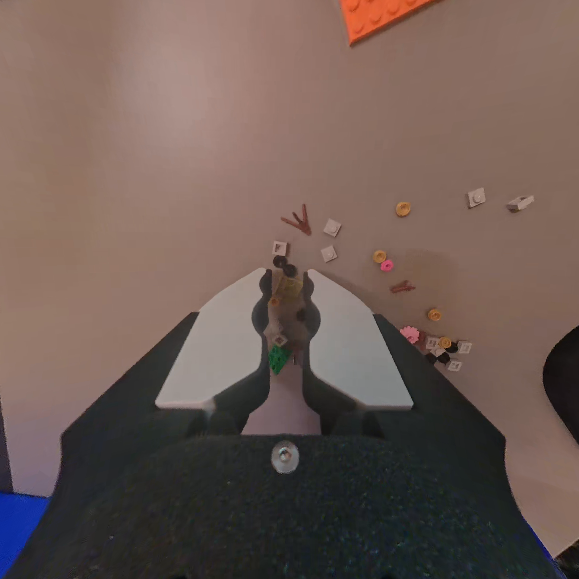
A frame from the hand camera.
**Question:** Is it the case that point (428, 41) lies farther from the camera than point (2, 541)? (Y/N)
**Answer:** N

**Question:** So how far away from us is point (281, 87) in this picture? Answer in a sentence.
**Answer:** From where the picture was taken, point (281, 87) is about 4.8 inches away.

**Question:** Distance of point (368, 139) from camera < 7 inches? (Y/N)
**Answer:** Y

**Question:** What depth would a depth sensor at the camera report for point (71, 339)? Answer in a sentence.
**Answer:** Point (71, 339) is at a depth of 7.0 inches.

**Question:** Please tell me the depth of point (490, 69) as seen from the camera. Answer in a sentence.
**Answer:** The distance from the camera to point (490, 69) comes out to 4.6 inches.

**Question:** How far into the scene is point (437, 106), counting from the camera? Answer in a sentence.
**Answer:** Seen from the camera, point (437, 106) lies at a depth of 4.8 inches.

**Question:** Determine the distance from point (71, 339) to point (428, 41). Answer in a sentence.
**Answer:** Taking depth into account, point (71, 339) and point (428, 41) are 10.9 inches apart.

**Question:** How far are point (2, 541) and point (281, 87) from each other? Answer in a sentence.
**Answer:** Going straight from point (2, 541) to point (281, 87) covers 15.9 inches.

